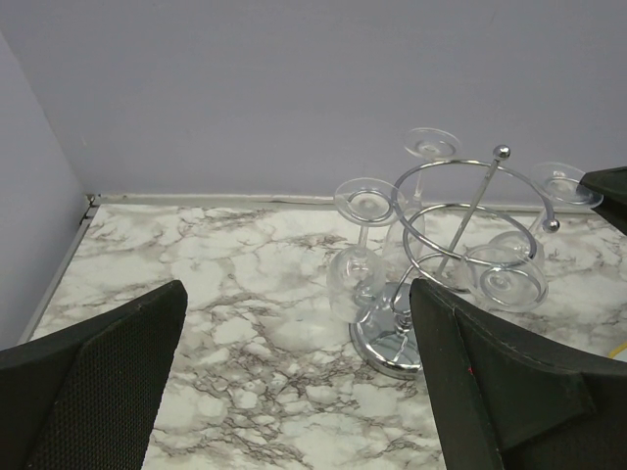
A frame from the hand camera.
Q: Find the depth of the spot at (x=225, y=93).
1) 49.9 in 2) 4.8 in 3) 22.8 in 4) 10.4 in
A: 3
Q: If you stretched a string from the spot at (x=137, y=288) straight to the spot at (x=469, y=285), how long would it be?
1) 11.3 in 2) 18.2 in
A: 2
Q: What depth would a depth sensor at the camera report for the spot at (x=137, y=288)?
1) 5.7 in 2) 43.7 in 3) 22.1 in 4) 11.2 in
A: 3
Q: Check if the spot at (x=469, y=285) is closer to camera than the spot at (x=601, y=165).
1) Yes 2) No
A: 1
